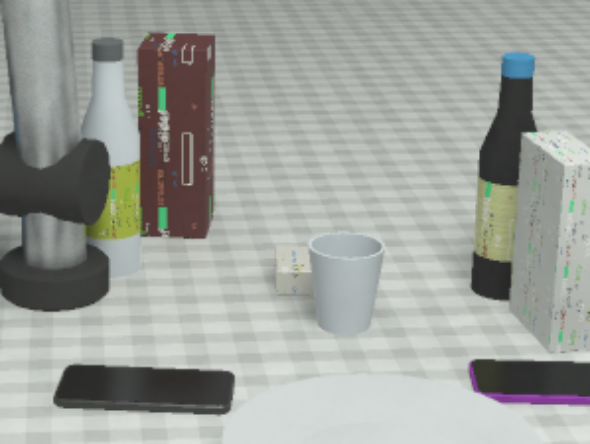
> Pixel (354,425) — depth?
1.27 m
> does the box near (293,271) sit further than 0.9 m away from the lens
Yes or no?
Yes
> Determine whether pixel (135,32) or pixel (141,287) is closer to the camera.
Pixel (141,287)
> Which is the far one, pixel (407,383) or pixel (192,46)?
Pixel (192,46)
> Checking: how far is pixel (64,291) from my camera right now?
1.47 m
